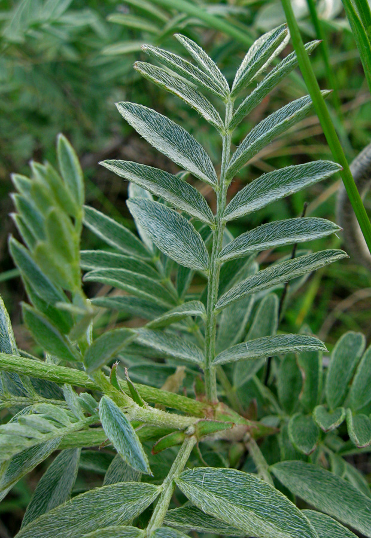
the green leaflet at [279, 274] size along longest axis (millimetres): 20
the plant stem at [216, 268] end-to-end length (millimetres): 45
